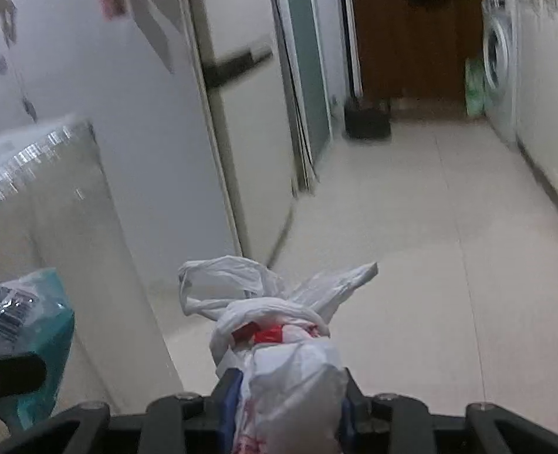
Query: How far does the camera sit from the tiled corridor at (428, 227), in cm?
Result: That's 158.1 centimeters.
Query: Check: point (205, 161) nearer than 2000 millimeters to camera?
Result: Yep
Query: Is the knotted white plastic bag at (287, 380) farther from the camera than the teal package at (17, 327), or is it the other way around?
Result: Looks like the teal package.
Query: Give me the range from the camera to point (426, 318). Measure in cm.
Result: Close to 116.6 centimeters.
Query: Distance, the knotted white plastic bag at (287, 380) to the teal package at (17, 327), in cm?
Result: It's about 15.7 centimeters.
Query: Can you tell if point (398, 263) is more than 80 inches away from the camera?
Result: Nope
